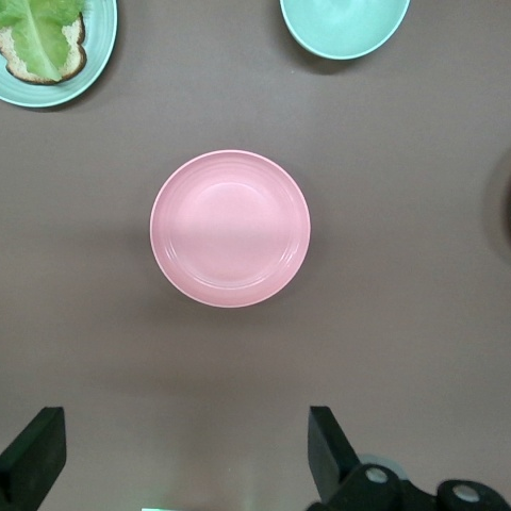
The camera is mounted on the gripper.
Question: What does the pink plate seen at (230, 220) measure across in inches?
Answer: 8 inches

Question: The blue plate seen at (334, 29) — depth in inches?
Answer: 18 inches

Question: Depth of the pink plate seen at (230, 220) from the viewer in inches?
Answer: 21 inches

